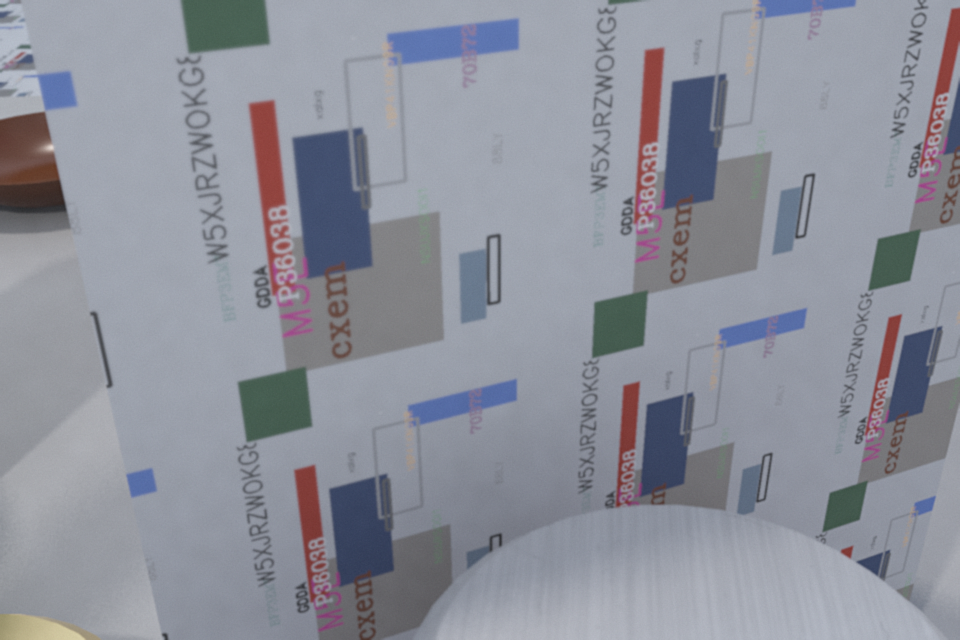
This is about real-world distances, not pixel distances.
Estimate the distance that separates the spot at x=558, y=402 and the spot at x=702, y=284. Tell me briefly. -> Straight line: 1.3 inches.
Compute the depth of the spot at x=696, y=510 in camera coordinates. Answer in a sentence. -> I'd estimate 6.2 inches.
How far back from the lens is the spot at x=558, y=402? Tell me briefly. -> 7.2 inches or so.
